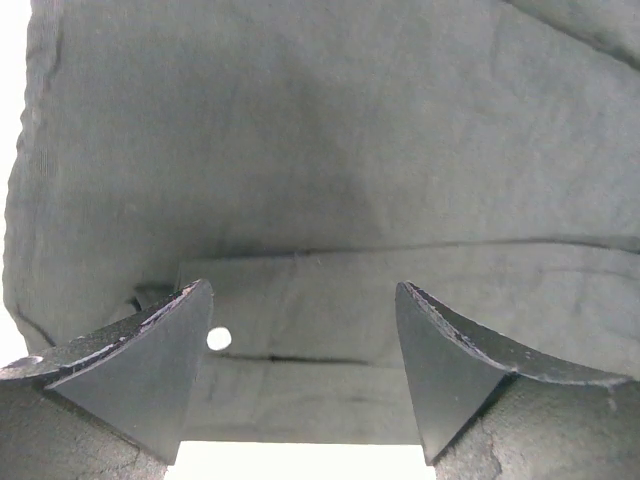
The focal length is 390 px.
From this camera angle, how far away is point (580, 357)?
30.3cm

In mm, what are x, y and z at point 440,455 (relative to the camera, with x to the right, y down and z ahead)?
(30, 52, 96)

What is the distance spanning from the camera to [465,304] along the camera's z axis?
247 mm

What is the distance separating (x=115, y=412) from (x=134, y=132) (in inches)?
4.72

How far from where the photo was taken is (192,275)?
0.626ft

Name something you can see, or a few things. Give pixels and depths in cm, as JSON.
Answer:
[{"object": "small pale button", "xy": [218, 339], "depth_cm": 20.2}]

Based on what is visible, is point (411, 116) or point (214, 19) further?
point (411, 116)

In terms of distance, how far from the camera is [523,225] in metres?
0.231

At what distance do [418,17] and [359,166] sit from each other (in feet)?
0.230

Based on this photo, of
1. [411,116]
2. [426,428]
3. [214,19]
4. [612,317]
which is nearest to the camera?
[426,428]

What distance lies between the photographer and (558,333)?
0.931ft

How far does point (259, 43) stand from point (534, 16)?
133 millimetres

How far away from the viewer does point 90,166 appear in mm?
161

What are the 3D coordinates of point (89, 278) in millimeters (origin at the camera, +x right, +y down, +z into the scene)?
(-105, 16, 179)

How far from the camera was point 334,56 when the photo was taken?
17.0 centimetres

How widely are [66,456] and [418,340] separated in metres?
0.088

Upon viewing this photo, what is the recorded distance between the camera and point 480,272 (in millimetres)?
239

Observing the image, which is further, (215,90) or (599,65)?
(599,65)
